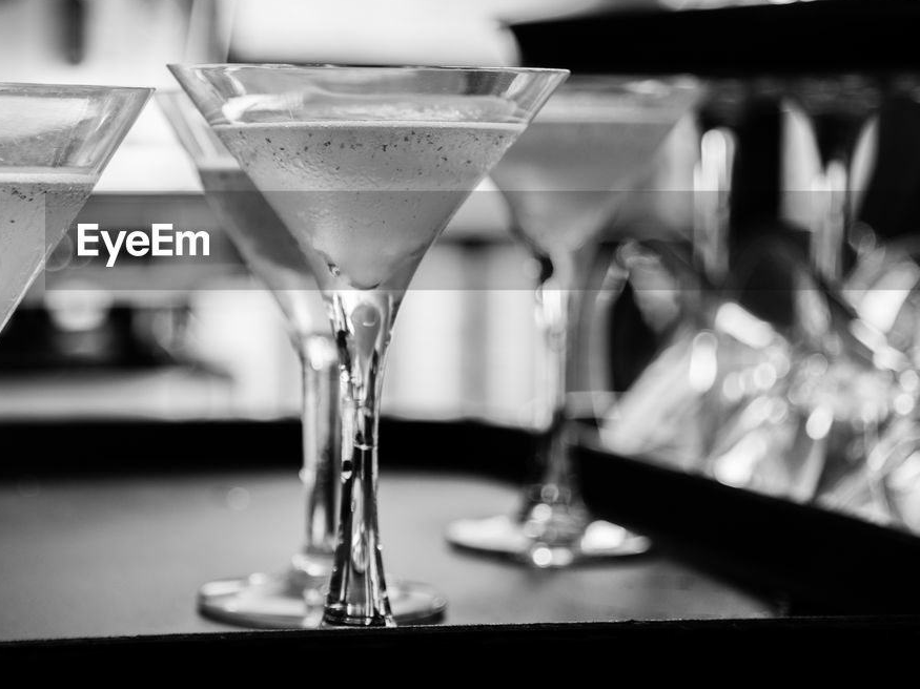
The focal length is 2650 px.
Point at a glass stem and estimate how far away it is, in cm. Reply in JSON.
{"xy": [361, 459], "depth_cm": 69.0}
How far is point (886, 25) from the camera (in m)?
0.757
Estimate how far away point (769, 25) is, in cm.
78.9
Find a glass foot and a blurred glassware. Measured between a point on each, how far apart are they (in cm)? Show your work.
Glass foot: at (304, 601), depth ≈ 77.6 cm
Blurred glassware: at (315, 368), depth ≈ 83.9 cm
Gap across the image ≈ 6.5 cm
Depth gap = 83.9 - 77.6 = 6.3 cm
Total distance = sqrt(gap across the image^2 + depth gap^2) = sqrt(6.5^2 + 6.3^2) = 9.1 cm
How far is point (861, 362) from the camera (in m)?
0.871
